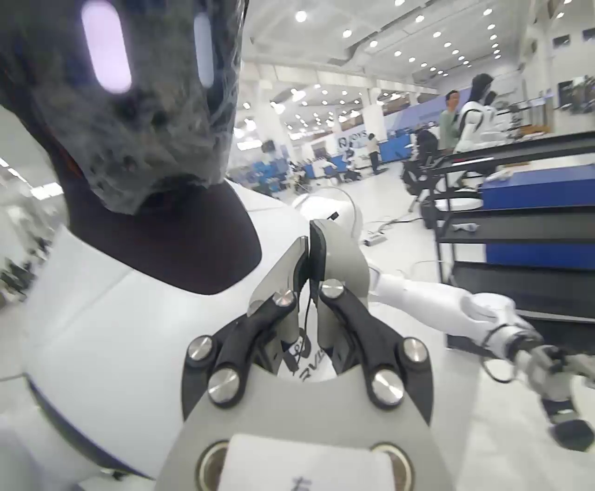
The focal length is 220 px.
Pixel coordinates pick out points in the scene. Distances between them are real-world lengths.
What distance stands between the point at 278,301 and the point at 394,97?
711.2 cm

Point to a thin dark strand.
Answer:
[308, 306]

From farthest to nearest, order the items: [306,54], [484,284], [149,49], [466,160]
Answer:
[306,54] > [484,284] > [466,160] > [149,49]

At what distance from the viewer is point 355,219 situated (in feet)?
1.262

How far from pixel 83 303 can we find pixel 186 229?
9.3 cm

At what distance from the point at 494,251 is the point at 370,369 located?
1718mm

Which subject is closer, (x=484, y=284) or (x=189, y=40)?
(x=189, y=40)

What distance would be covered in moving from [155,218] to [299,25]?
531.6 cm

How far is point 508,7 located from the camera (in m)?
4.065

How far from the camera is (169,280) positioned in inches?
6.78

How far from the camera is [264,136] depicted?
4.964 m

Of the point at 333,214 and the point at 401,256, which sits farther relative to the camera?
the point at 401,256

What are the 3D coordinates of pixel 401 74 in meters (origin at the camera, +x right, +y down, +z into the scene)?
(2.559, -4.248, 5.750)

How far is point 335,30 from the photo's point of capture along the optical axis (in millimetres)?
4240

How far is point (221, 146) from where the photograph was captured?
0.171 meters

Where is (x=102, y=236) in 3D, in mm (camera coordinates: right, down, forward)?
(-160, 1, 167)

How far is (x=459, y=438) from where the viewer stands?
1.455ft

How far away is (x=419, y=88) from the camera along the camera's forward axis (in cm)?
579.2
